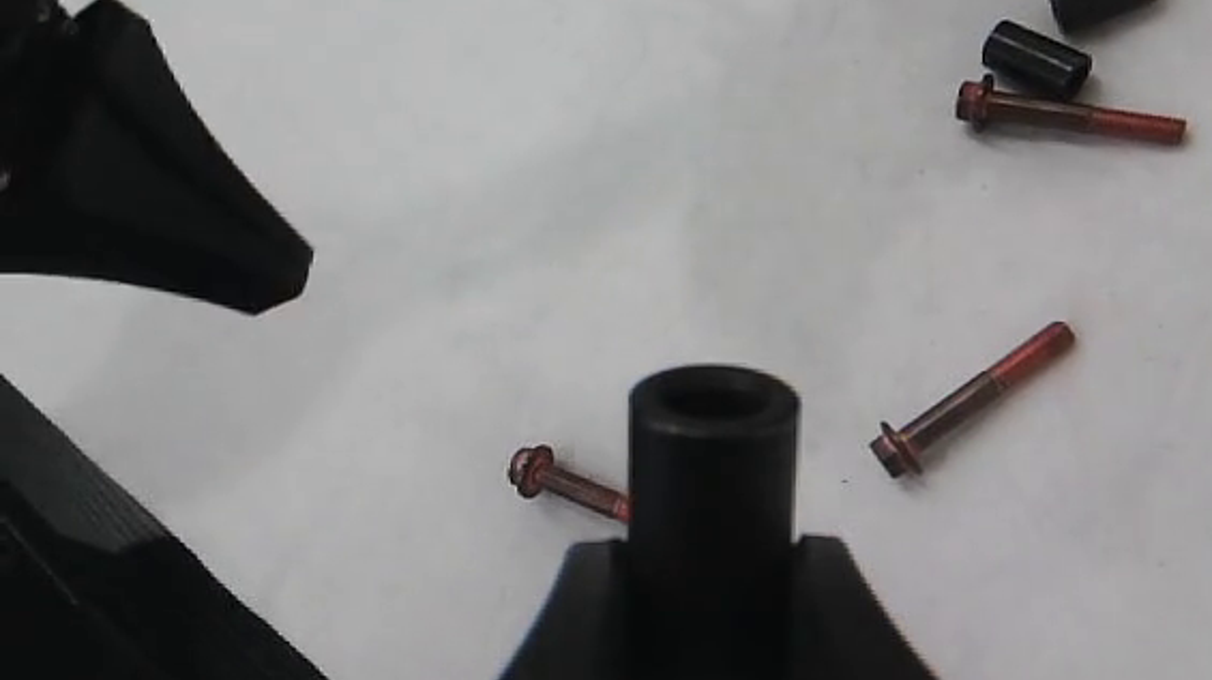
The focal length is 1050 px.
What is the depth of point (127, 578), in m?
0.470
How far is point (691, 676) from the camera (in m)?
0.108
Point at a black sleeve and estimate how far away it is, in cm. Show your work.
Position in the image: (713, 453)
Endpoints: (625, 541), (792, 547)
Span in the image = √((792 - 625)² + (547 - 541)²) = 167 px
Physical span ≈ 1.7 cm
Depth = focal length × physical span / span in the image = 1050 × 1.7 / 167 = 10.7 cm
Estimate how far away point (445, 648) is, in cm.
39.5
